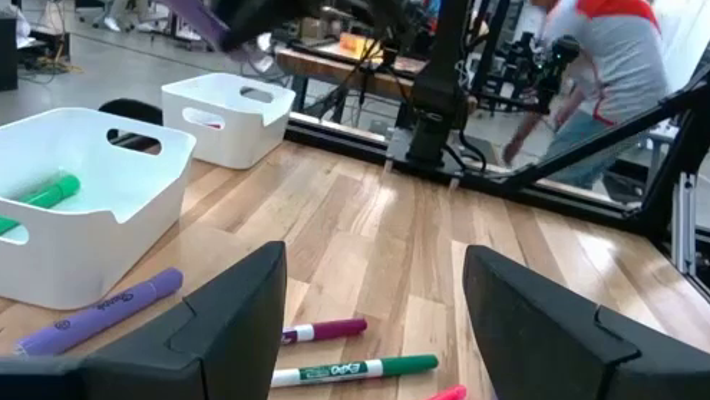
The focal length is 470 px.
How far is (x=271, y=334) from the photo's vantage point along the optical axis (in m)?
0.089

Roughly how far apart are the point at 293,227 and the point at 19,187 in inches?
10.04

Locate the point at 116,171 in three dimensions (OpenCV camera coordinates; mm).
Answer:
(-242, -29, 463)

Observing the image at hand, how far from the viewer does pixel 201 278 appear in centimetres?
38.4

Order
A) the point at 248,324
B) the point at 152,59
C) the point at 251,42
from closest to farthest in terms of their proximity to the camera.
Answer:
the point at 248,324 → the point at 251,42 → the point at 152,59

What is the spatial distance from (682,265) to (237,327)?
0.733 m

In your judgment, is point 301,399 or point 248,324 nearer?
point 248,324

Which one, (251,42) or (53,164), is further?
(53,164)

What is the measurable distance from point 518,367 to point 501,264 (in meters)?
0.020

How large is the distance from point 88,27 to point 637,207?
17.998 ft

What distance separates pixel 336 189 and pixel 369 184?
0.064 meters

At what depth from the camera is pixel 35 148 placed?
1.348 feet

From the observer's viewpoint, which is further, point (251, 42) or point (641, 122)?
point (641, 122)

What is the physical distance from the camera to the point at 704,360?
62 millimetres

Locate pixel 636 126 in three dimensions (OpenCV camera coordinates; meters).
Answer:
(0.411, -0.108, 0.683)

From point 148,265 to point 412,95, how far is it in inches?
18.23

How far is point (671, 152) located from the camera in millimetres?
692

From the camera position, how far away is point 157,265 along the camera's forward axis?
1.264 feet

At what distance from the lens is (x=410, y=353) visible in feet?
1.191

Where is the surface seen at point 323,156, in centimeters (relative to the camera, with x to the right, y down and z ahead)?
(-5.1, -6.9, 73.4)

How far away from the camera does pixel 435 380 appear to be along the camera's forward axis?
0.343m

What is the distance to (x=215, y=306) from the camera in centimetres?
7.2

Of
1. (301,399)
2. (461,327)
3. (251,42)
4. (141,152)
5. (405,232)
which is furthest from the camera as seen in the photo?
(405,232)
